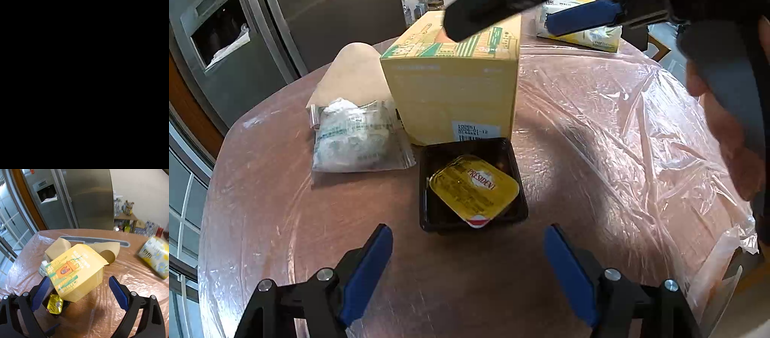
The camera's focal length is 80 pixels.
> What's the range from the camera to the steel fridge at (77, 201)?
Approximately 68.9 cm
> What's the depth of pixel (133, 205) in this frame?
Approximately 111.5 cm
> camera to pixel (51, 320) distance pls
Approximately 12.9 cm
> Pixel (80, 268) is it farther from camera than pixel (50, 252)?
No
